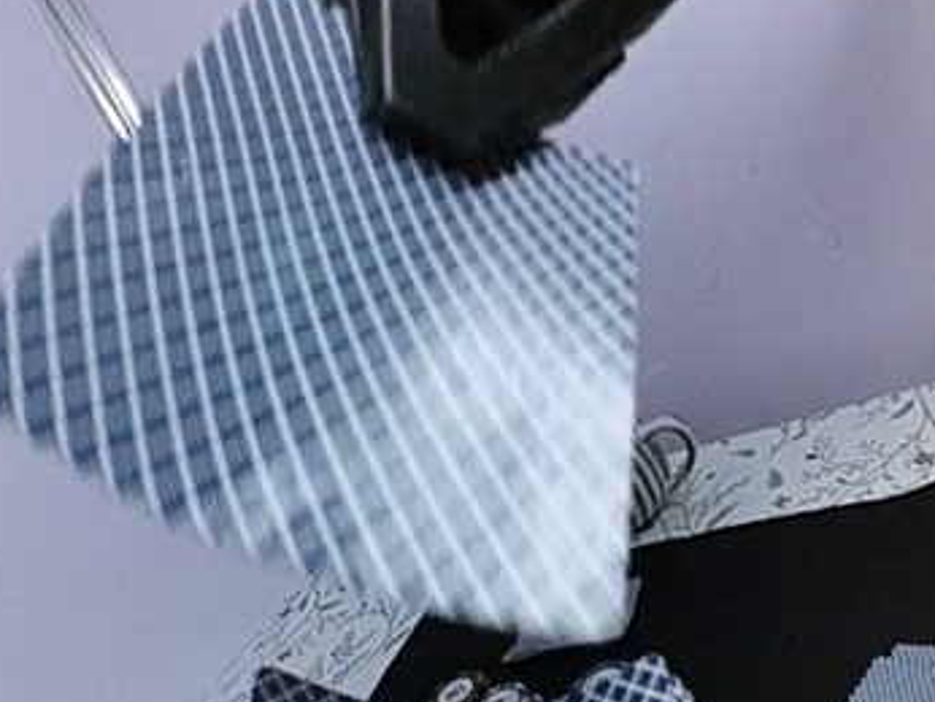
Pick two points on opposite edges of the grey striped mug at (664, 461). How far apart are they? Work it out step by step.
Real size ~ 6.8 cm
Edges: (662, 510), (666, 418)
Apparent size = sqrt((666 - 662)**2 + (510 - 418)**2) = 92 px
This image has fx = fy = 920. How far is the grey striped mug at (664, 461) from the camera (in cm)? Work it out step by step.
Depth = focal length * real size / apparent size = 920 * 6.8 / 92 = 68.0 cm
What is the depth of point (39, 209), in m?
0.786
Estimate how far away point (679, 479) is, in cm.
67.7
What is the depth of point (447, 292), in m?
0.096
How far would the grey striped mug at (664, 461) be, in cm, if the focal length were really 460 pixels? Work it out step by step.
Depth = focal length * real size / apparent size = 460 * 6.8 / 92 = 34.0 cm
